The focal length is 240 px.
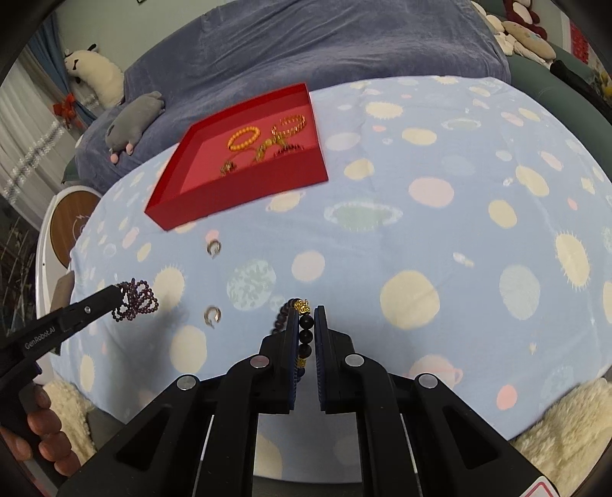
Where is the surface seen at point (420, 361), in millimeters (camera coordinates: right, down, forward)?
(78, 72, 139)

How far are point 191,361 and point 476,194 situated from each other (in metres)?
0.321

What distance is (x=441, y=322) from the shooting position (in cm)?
14.8

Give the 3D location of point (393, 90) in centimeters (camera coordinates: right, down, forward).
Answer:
(16.0, -31.0, 34.0)

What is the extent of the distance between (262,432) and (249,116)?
0.472 meters

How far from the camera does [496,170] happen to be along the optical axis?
0.642 feet

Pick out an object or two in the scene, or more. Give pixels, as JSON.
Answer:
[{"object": "dark bead bracelet", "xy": [305, 332]}]

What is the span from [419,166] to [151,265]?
35.5cm

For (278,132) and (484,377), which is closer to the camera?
(484,377)

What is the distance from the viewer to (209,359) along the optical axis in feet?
0.600

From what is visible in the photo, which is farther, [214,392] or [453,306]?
[453,306]

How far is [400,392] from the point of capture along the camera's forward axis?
0.067m

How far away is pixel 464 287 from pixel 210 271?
238 mm

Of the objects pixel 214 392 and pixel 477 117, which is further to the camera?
pixel 477 117

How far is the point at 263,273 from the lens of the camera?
0.698 feet

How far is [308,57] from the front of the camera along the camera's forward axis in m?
0.732

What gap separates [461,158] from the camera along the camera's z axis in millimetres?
218

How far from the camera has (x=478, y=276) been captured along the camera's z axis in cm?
15.4
